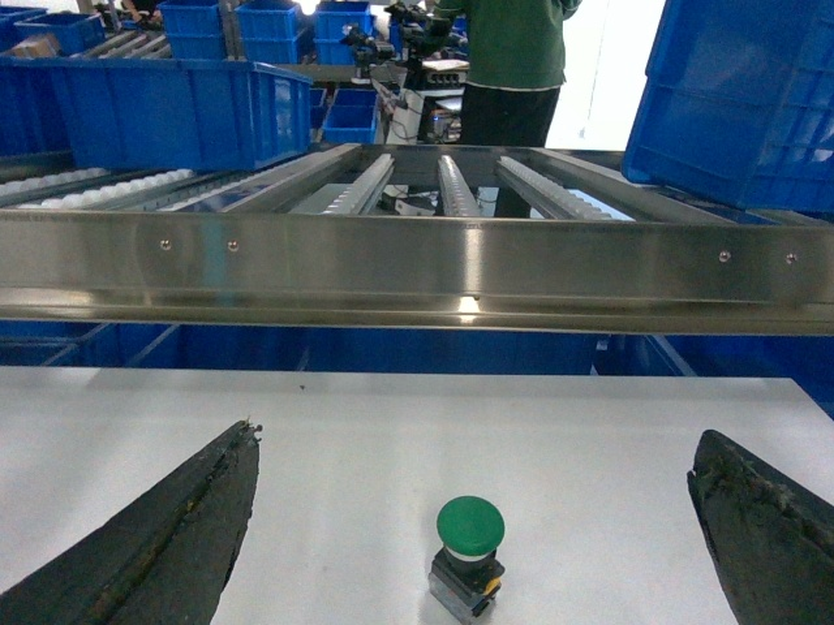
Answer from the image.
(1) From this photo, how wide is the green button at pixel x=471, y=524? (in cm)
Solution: roughly 3.8 centimetres
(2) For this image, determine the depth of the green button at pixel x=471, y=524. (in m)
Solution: roughly 0.296 metres
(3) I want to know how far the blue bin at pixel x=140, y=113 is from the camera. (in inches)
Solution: roughly 33.6 inches
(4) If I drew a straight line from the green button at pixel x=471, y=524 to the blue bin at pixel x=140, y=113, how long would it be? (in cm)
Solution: roughly 88.2 centimetres
